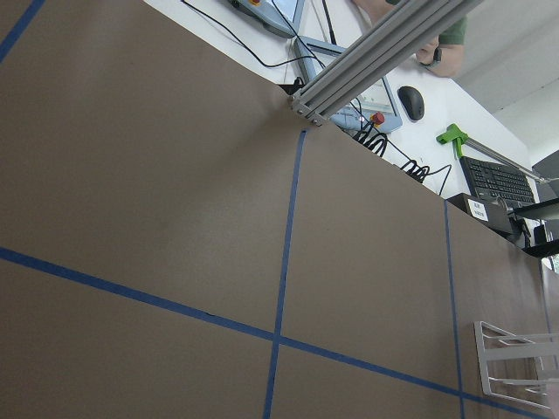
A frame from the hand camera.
I need to know if the spot at (122,399) is closer than 0.3 metres to the camera. Format: JSON
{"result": false}
Please compute the straight-line distance between the spot at (209,120) and the spot at (171,101). (in meters) Format: JSON
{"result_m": 0.056}
Need depth of the spot at (209,120) from the camera. (in meters) Format: JSON
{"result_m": 0.568}
I need to know which is nearer the camera, the spot at (22,252) or the spot at (300,236). Format: JSON
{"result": "spot at (22,252)"}
What depth does the camera see the spot at (236,128) at, in meters? Format: JSON
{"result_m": 0.593}
Compared with the spot at (171,101), is the spot at (6,200) closer to the camera? Format: JSON
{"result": true}
